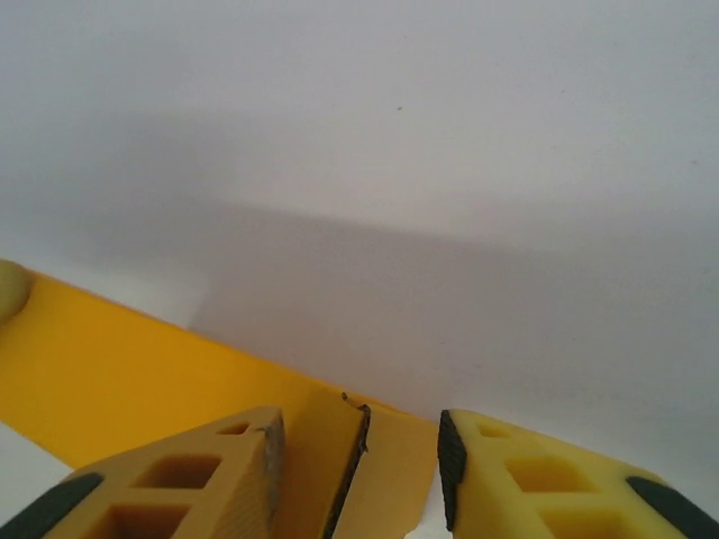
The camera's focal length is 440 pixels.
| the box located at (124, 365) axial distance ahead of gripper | 3.3 centimetres. |
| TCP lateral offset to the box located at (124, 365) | Left 7.0 centimetres. |
